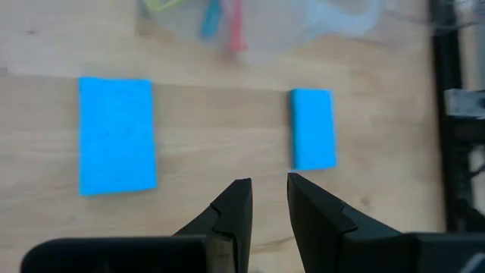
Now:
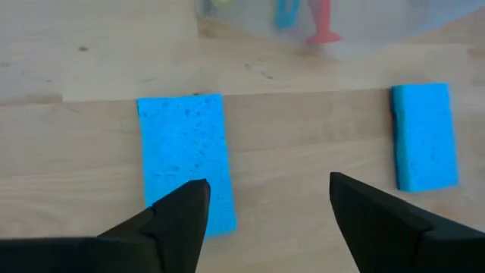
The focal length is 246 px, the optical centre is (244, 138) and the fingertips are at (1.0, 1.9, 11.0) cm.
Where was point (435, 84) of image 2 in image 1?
[321, 91]
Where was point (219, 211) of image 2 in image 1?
[143, 171]
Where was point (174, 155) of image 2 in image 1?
[108, 125]
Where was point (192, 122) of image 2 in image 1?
[125, 101]
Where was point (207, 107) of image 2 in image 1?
[138, 90]
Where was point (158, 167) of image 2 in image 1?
[93, 134]
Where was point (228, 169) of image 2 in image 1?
[153, 139]
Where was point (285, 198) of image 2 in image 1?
[202, 167]
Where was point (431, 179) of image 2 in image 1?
[317, 161]
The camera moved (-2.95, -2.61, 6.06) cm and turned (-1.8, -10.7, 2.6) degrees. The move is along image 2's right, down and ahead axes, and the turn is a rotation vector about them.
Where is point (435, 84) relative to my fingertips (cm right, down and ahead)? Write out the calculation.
In image 1: (321, 91)
Lens distortion: small
Corrected for the turn = (321, 91) rotated by (1.8, 10.7, -2.6) degrees = (373, 74)
Disparity in x = 373 − 435 = -62 px
Pixels from centre = 373 − 244 = 129 px
Depth = (focal length × move right − pixels from centre × move ahead) / disparity = (246 × (-2.95) − 129 × 6.06) / (-62) = (-725.7 − 781.74) / (-62) = -1507.44 / (-62) = 24.3 cm
Right of the camera ≈ 19.1 cm
Down from the camera ≈ -5.5 cm
Offset = (right, down, depth) − fingertips = (19.1, -5.5, 24.3) − (1.0, 1.9, 11.0) = (18.1, -7.4, 13.3) cm
Between the fingers? no
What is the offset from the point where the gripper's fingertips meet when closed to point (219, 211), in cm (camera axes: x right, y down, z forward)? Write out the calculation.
In image 1: (143, 171)
Lens distortion: small
Corrected for the turn = (143, 171) rotated by (1.8, 10.7, -2.6) degrees = (195, 165)
Disparity in y = 165 − 211 = -46 px
Pixels from centre = 165 − 138 = 27 px
Depth = (focal length × move down − pixels from centre × move ahead) / disparity = (246 × (-2.61) − 27 × 6.06) / (-46) = (-642.06 − 163.62) / (-46) = -805.68 / (-46) = 17.5 cm
Right of the camera = (x − centre x) × depth / focal length = (219 − 244) × 17.5 / 246 = -1.8 cm
Down from the camera = (y − centre y) × depth / focal length = (211 − 138) × 17.5 / 246 = 5.2 cm
Offset = (right, down, depth) − fingertips = (-1.8, 5.2, 17.5) − (1.0, 1.9, 11.0) = (-2.8, 3.3, 6.5) cm
Between the fingers? no
